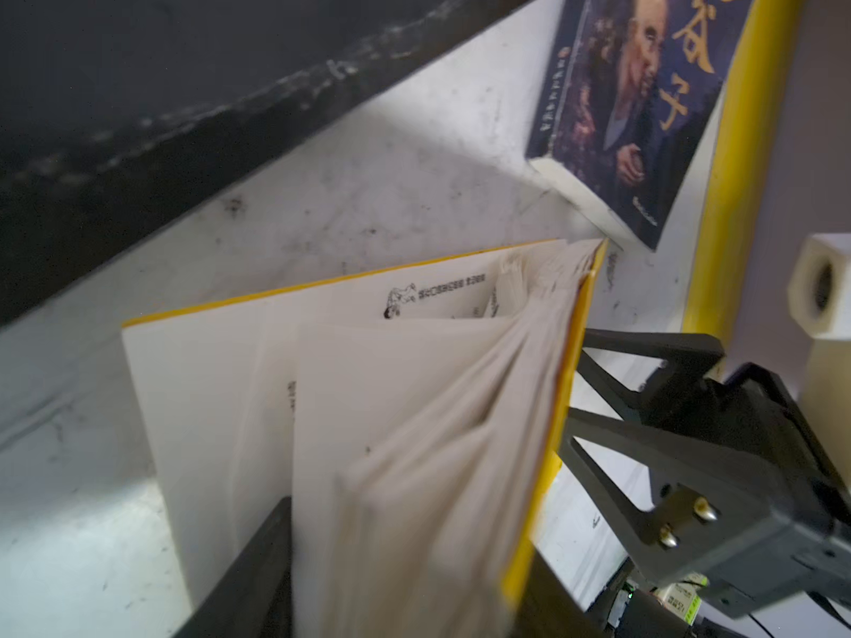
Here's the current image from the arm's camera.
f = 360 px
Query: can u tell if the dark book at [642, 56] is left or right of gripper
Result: right
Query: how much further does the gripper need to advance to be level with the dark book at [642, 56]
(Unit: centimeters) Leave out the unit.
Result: 17.5
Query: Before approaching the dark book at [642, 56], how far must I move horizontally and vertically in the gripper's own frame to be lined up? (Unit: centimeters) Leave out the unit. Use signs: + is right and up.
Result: [14.2, 11.8]
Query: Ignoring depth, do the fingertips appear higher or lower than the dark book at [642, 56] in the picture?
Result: lower
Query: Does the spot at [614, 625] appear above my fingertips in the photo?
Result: no
